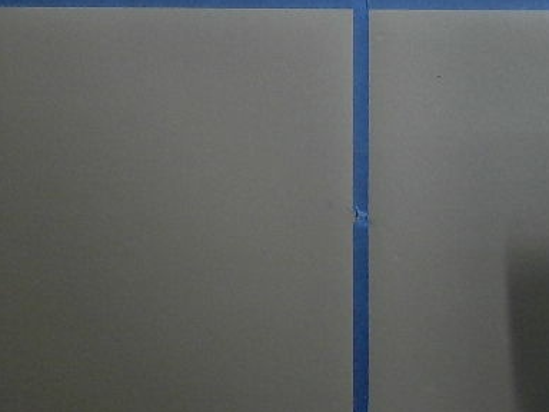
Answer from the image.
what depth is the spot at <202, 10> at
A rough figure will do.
It's about 412 mm away.
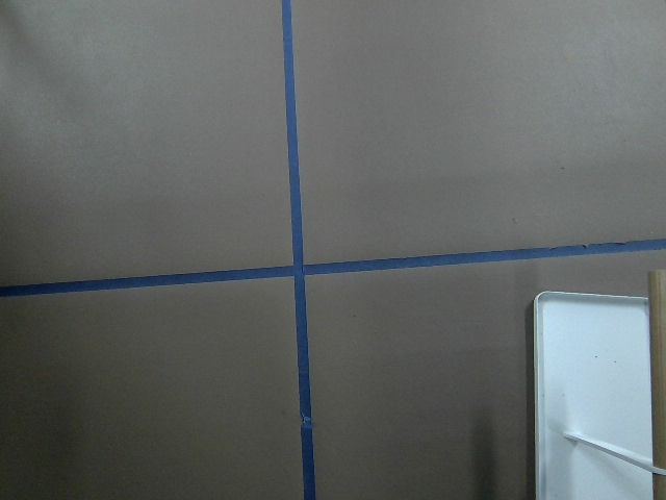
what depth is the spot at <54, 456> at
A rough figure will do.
It's about 428 mm away.
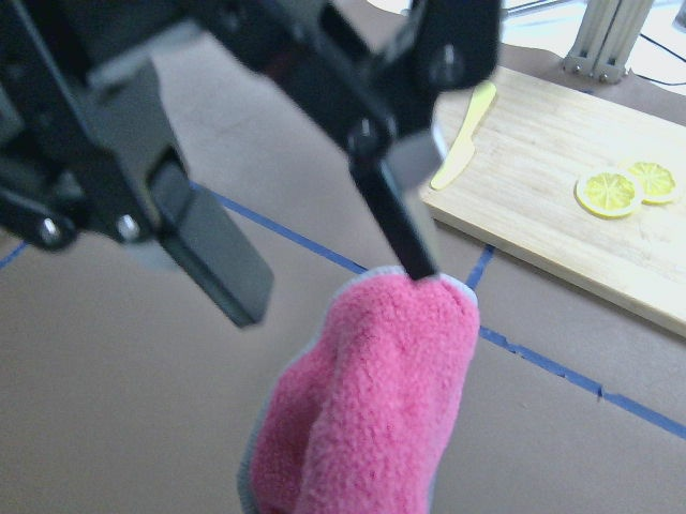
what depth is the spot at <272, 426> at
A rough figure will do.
It's about 160 mm away.
